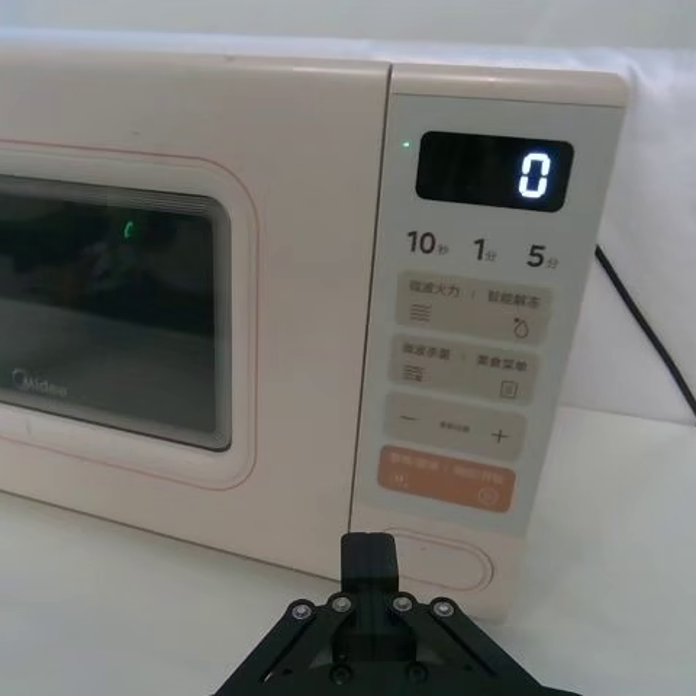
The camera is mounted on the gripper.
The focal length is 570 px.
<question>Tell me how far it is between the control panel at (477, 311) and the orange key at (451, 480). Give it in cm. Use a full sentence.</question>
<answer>Measured in 3D, the distance from the control panel at (477, 311) to the orange key at (451, 480) is 8 centimetres.</answer>
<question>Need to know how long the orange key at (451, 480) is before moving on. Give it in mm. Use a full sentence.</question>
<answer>In real life, the orange key at (451, 480) is about 58 millimetres long.</answer>
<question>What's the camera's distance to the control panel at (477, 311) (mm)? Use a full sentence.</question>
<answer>The range from the camera to the control panel at (477, 311) is 220 millimetres.</answer>
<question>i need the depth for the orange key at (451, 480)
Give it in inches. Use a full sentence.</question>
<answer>The z-distance from the camera to the orange key at (451, 480) is 10 inches.</answer>
